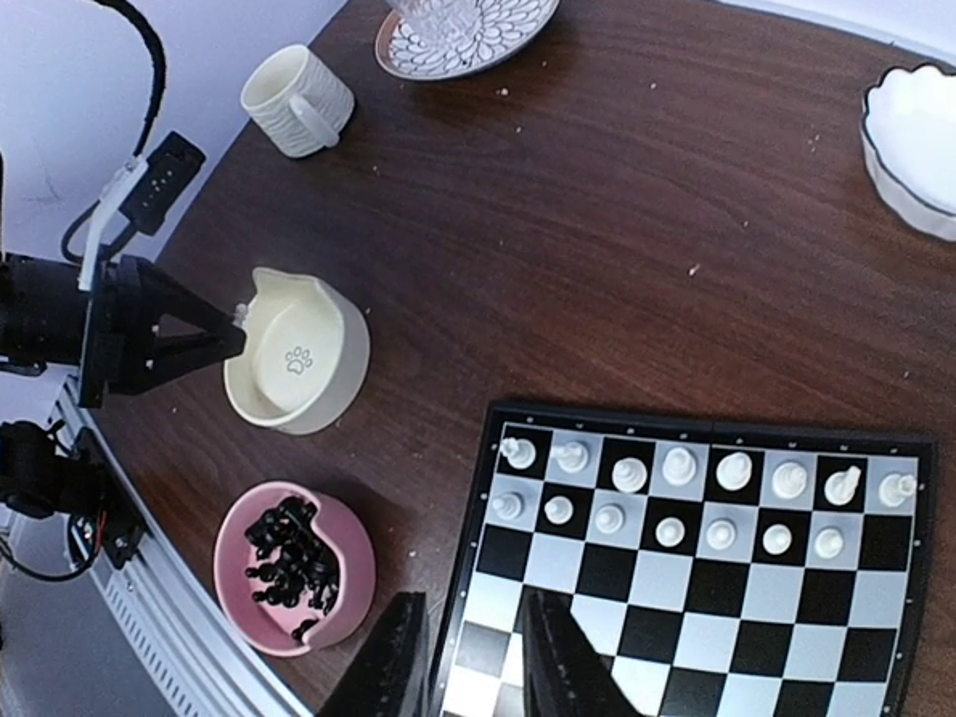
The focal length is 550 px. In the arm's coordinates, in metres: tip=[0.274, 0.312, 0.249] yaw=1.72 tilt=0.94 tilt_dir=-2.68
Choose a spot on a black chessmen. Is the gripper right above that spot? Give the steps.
Black chessmen: at (299, 563)
Where the gripper would land: (630, 582)
Gap right in the picture ≈ -0.223 m
Gap up in the picture ≈ 0.015 m
Picture right, in the arm's axes = (cos(yaw), sin(yaw)) = (cos(1.72), sin(1.72)) = (-0.149, 0.989)
Picture up, in the arm's axes = (-sin(yaw), cos(yaw)) = (-0.989, -0.149)
Move = gap right · picture right + gap up · picture up = -0.223 · (-0.149, 0.989) + 0.015 · (-0.989, -0.149) = (0.018, -0.223) m
Target = tip + move = (0.274, 0.312) + (0.018, -0.223) = (0.292, 0.089) m
Distance to move = √(0.018² + (-0.223)²) = 0.224 m
Lined up (within 0.02 m)? 0.224 ≥ 0.02, so no
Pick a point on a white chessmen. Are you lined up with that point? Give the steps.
White chessmen: at (630, 471)
Where the gripper would land: (630, 582)
Gap right in the picture ≈ 0.006 m
Gap up in the picture ≈ 0.063 m
Picture right, in the arm's axes = (cos(yaw), sin(yaw)) = (cos(1.72), sin(1.72)) = (-0.149, 0.989)
Picture up, in the arm's axes = (-sin(yaw), cos(yaw)) = (-0.989, -0.149)
Move = gap right · picture right + gap up · picture up = 0.006 · (-0.149, 0.989) + 0.063 · (-0.989, -0.149) = (-0.063, -0.003) m
Target = tip + move = (0.274, 0.312) + (-0.063, -0.003) = (0.211, 0.309) m
Distance to move = √((-0.063)² + (-0.003)²) = 0.063 m
Lined up (within 0.02 m)? 0.063 ≥ 0.02, so no
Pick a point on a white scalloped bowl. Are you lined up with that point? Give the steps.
White scalloped bowl: at (916, 129)
Where the gripper would land: (630, 582)
Gap right in the picture ≈ 0.271 m
Gap up in the picture ≈ 0.262 m
Picture right, in the arm's axes = (cos(yaw), sin(yaw)) = (cos(1.72), sin(1.72)) = (-0.149, 0.989)
Picture up, in the arm's axes = (-sin(yaw), cos(yaw)) = (-0.989, -0.149)
Move = gap right · picture right + gap up · picture up = 0.271 · (-0.149, 0.989) + 0.262 · (-0.989, -0.149) = (-0.299, 0.229) m
Target = tip + move = (0.274, 0.312) + (-0.299, 0.229) = (-0.025, 0.541) m
Distance to move = √((-0.299)² + 0.229²) = 0.377 m
Lined up (within 0.02 m)? 0.377 ≥ 0.02, so no
